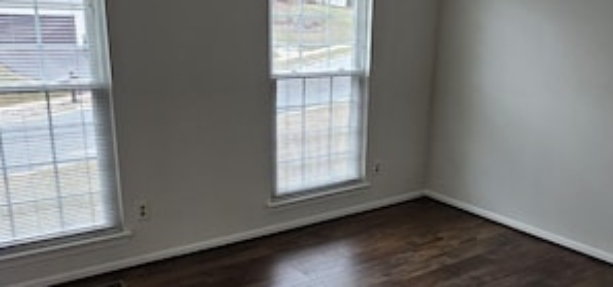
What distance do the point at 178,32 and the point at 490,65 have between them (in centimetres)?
224

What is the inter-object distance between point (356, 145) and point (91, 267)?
2.06 metres

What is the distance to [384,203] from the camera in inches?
170

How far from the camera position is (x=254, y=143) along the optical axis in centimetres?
351

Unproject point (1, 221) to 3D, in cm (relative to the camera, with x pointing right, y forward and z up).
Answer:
(-158, 280, -41)

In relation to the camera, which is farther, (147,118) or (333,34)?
(333,34)

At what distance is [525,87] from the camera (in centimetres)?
366

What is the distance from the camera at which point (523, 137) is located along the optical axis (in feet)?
12.2

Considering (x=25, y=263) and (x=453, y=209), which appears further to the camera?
(x=453, y=209)

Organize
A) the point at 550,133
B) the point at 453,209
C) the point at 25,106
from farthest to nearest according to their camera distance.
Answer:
the point at 453,209
the point at 550,133
the point at 25,106

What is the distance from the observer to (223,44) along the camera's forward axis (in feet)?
10.6

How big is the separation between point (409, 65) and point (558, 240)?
1701 millimetres

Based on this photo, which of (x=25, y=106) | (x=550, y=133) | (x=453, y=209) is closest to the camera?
(x=25, y=106)

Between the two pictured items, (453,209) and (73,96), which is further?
(453,209)

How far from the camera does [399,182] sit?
14.4 ft

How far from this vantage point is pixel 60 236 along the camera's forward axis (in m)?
2.96

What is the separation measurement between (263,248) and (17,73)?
173 centimetres

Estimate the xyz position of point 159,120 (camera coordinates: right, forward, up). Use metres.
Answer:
(-0.84, 3.10, 0.13)

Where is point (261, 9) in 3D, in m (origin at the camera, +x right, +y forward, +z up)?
(-0.27, 3.33, 0.83)

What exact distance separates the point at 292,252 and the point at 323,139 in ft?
3.03

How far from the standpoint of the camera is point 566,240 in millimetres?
3498

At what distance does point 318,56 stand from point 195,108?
3.32ft

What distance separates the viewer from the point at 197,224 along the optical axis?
133 inches
